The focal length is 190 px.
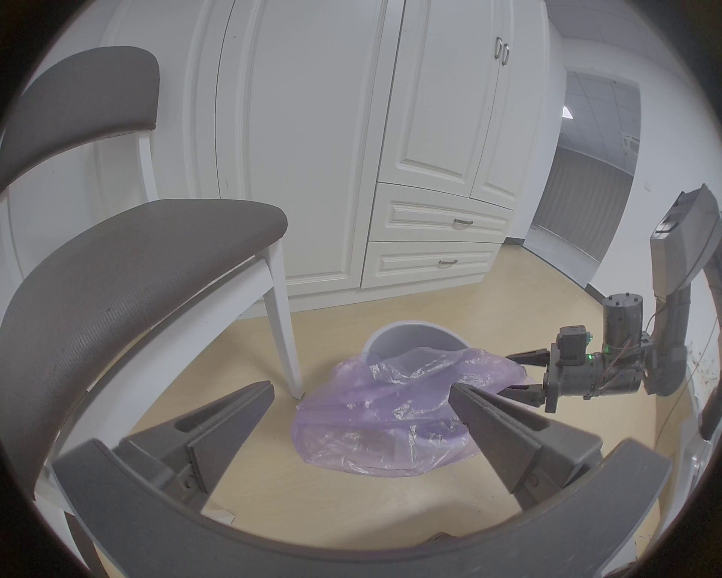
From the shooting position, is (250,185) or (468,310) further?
(468,310)

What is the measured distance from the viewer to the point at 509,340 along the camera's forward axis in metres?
0.676

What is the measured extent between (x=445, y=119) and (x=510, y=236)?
2.000 m

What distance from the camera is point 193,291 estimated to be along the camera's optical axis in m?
0.107

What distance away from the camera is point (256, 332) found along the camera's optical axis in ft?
1.899

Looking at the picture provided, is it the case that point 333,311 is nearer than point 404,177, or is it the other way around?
point 404,177

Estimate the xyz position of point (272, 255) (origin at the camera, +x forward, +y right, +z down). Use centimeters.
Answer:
(21.4, -10.2, -4.0)

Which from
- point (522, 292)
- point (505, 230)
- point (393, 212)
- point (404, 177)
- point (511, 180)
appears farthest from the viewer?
point (522, 292)

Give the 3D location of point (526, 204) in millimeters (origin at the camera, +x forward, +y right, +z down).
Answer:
(1601, 1799, -914)

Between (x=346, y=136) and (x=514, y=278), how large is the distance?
1409 millimetres

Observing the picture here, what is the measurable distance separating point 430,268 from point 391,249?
0.237 meters

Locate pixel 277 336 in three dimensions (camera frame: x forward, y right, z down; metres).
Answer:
(0.293, -0.133, 0.075)

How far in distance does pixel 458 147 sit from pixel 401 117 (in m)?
0.226

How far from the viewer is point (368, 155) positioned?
44.0cm

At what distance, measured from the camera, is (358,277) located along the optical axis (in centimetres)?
67.4

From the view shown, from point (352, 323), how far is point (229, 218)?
0.554 meters

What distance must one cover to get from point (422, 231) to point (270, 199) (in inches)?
19.25

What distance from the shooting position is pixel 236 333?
1.833 feet

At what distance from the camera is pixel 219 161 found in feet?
1.057

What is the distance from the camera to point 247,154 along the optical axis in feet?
1.117

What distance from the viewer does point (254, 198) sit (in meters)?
0.406

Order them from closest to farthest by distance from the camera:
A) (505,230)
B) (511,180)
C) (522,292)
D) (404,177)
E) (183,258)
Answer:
(183,258), (404,177), (511,180), (505,230), (522,292)

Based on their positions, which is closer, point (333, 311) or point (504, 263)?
point (333, 311)
